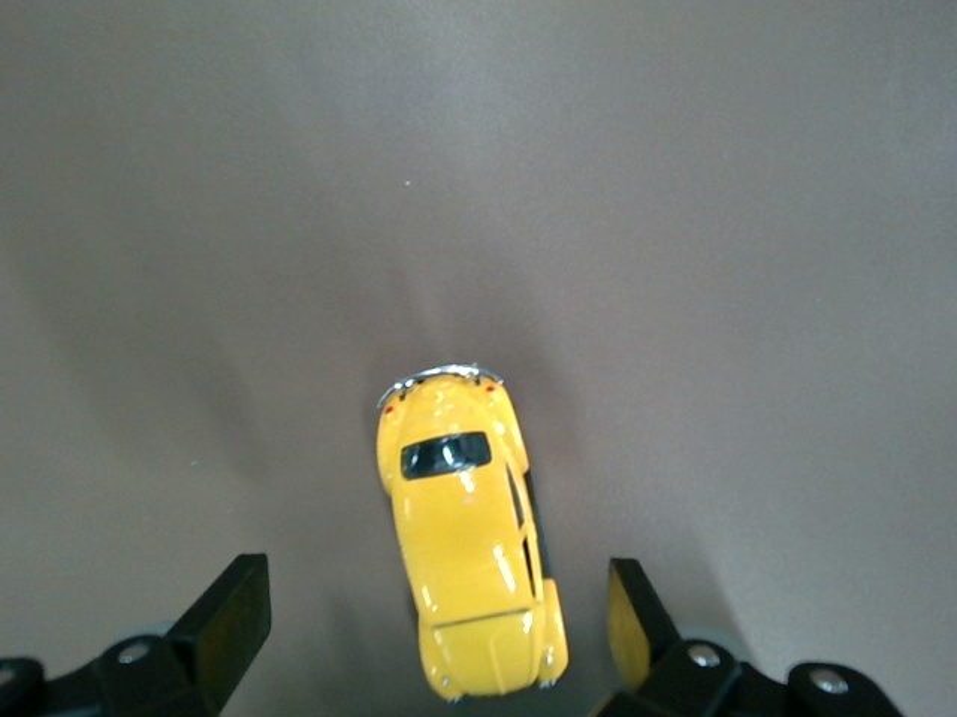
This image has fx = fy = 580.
<question>How far would my fingertips travel in a straight line to get to the car at (x=450, y=447) (cm)? Return JSON.</question>
<answer>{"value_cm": 3.5}</answer>
